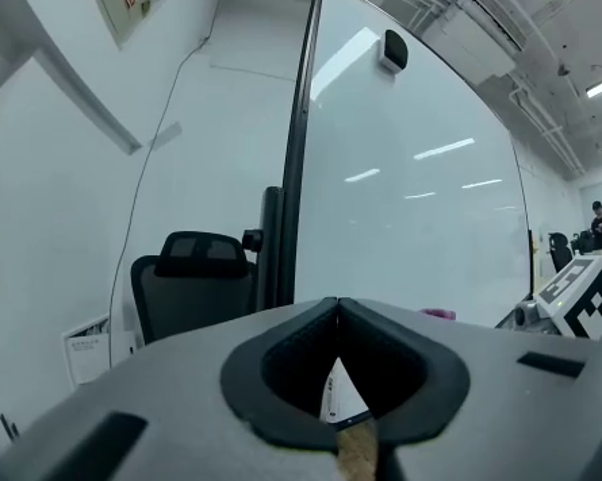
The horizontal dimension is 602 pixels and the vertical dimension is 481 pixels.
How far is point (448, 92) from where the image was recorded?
1.332 ft

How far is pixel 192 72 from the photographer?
34.75 inches

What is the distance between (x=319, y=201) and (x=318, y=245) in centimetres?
5.1

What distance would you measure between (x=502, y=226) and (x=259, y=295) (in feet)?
2.498

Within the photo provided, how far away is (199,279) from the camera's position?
72.9cm

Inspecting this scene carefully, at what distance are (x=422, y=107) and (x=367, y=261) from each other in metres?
0.364

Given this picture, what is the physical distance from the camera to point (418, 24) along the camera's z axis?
1.052 m

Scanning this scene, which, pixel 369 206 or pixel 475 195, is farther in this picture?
pixel 475 195

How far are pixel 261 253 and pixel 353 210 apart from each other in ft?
0.426

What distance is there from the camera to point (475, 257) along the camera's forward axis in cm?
40.3

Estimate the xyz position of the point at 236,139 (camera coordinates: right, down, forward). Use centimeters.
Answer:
(-35.0, -51.0, 97.8)

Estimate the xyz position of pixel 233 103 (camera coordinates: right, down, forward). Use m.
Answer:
(-0.398, -0.740, 0.971)

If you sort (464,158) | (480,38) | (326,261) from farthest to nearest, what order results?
(480,38) > (464,158) > (326,261)

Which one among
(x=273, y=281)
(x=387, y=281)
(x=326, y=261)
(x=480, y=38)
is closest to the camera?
(x=273, y=281)

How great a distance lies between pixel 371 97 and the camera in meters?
0.277

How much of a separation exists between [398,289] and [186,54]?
59.56 inches

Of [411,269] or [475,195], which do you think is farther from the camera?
[475,195]

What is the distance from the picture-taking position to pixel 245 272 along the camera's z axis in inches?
32.02

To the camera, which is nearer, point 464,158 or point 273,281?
point 273,281

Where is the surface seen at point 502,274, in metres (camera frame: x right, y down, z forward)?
(0.622, 0.142, 0.485)

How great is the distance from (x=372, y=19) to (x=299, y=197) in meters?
0.498

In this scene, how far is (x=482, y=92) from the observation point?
5.075 ft

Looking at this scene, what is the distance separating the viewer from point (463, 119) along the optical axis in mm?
427
